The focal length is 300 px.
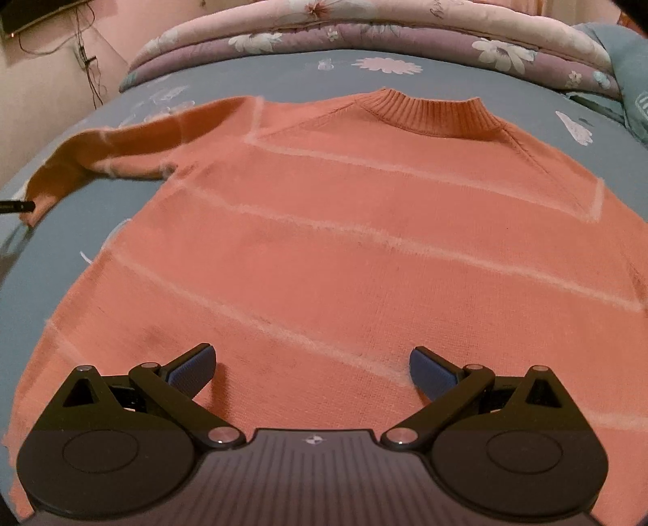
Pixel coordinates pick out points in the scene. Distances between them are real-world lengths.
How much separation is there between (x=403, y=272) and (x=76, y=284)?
25.7 cm

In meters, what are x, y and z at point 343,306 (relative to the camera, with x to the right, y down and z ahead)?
(0.017, 0.016, 0.168)

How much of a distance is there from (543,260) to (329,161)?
0.200m

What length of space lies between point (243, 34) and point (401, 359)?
1.030 metres

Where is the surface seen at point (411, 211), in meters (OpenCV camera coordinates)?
(0.072, -0.048, 0.210)

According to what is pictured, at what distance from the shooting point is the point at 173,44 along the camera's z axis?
78.2 cm

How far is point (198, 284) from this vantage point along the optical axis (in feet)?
0.626

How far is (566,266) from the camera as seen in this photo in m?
0.160

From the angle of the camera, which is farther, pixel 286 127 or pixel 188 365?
pixel 286 127

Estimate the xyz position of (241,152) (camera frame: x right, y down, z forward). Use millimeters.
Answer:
(-74, -129, 288)

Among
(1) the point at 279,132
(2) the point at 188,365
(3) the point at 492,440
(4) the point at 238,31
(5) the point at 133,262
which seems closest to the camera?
(3) the point at 492,440

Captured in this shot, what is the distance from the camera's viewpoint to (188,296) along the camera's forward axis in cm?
18.6

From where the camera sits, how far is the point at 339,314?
165 millimetres

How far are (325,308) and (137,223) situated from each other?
0.191m

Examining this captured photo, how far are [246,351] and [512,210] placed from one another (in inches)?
8.70

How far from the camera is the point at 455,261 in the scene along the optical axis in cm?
17.7

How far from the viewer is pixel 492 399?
7.7 centimetres

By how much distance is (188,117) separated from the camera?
0.322 meters

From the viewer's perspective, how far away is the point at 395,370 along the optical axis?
141 mm

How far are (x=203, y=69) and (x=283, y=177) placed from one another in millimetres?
800

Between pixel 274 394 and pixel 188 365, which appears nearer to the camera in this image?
pixel 188 365

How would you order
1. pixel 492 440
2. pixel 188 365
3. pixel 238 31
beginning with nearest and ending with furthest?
pixel 492 440
pixel 188 365
pixel 238 31

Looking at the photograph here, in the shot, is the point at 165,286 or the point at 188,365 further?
the point at 165,286
